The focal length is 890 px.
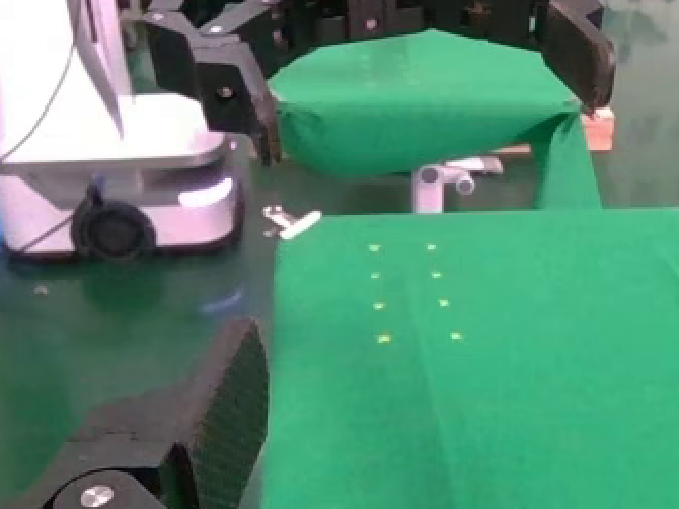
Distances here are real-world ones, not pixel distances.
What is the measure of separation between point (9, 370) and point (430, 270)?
1.031 metres

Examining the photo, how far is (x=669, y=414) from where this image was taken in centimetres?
80.2

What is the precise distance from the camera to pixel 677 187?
2312 mm

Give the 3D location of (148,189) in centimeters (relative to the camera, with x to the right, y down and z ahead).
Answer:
(-40.7, -14.1, 205.5)

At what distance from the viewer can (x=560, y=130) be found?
150.2 centimetres

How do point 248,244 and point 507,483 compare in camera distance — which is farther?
point 248,244

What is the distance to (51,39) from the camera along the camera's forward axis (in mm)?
1910

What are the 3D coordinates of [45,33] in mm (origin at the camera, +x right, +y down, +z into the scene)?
(-573, -439, 1903)

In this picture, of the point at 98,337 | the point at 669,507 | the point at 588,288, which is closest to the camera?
the point at 669,507

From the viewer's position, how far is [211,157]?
81.81 inches

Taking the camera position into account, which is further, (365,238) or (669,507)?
(365,238)

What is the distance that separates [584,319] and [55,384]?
1.115 metres

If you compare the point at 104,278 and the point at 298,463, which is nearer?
the point at 298,463

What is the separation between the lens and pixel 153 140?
2.059 meters

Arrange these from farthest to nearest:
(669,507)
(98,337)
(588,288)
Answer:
(98,337) → (588,288) → (669,507)

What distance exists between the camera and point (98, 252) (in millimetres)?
2074

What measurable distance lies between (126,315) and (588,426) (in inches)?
49.97

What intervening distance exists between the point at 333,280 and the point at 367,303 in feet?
0.217

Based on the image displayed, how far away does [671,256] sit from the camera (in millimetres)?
1034

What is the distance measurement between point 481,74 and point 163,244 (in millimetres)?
879

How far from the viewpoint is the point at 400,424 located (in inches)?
33.10

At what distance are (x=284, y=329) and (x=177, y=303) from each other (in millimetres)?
953

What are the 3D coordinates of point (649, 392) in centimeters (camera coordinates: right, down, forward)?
(30.7, 13.6, 83.5)
